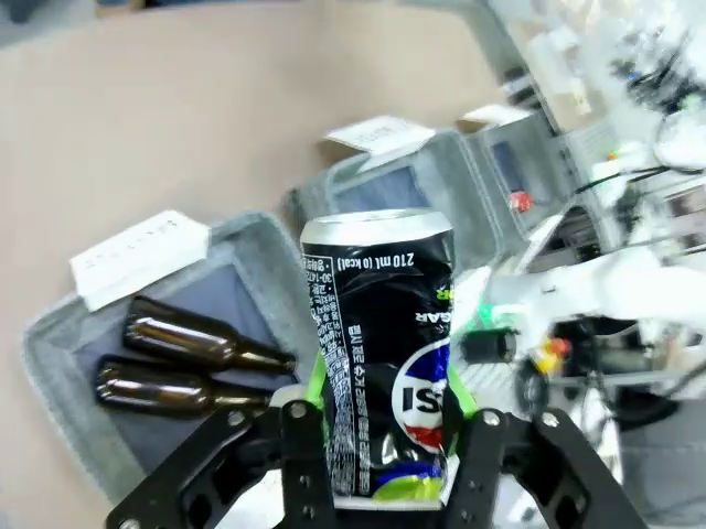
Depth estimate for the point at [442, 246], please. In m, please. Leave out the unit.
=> 0.112
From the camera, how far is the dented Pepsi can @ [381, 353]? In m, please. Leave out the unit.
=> 0.120
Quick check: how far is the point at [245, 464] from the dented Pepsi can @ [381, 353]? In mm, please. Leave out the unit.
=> 54
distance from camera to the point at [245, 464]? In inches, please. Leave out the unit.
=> 4.2
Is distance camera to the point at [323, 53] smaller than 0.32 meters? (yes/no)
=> No.
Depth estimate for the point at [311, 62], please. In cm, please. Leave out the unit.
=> 58.1
